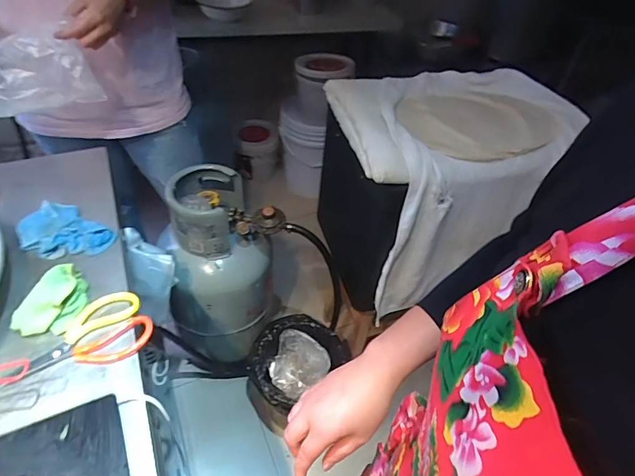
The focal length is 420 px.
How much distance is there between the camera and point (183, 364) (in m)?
1.407

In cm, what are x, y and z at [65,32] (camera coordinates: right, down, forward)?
(-43.5, -35.6, 72.6)

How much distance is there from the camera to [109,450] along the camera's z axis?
1.596 ft

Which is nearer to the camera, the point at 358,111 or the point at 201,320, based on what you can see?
the point at 358,111

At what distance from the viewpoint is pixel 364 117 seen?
0.871 metres

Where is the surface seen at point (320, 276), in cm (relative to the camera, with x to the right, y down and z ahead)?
(1.4, 16.0, 172.5)

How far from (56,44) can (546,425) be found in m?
0.897

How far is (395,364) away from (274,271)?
124.0 centimetres

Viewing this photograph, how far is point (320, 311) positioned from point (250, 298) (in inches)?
25.89

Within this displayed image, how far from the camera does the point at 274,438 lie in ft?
4.449

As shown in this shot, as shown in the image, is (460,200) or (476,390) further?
(460,200)

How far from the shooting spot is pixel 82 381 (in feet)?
1.810

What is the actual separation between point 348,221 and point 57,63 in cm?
77.0

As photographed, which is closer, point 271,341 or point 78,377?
point 78,377

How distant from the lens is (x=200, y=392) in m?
1.333

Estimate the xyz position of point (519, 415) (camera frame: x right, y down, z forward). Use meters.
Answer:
(0.102, 0.090, 0.212)

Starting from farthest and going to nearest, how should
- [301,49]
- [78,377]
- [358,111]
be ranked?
[301,49]
[358,111]
[78,377]

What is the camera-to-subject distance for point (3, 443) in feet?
1.584

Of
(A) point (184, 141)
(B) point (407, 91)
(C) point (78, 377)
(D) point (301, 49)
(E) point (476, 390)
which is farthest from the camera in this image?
(D) point (301, 49)

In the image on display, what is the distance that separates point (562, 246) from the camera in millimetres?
229

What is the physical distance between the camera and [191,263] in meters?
1.045

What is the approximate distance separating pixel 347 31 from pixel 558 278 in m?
1.878

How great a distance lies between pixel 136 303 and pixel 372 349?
1.249ft
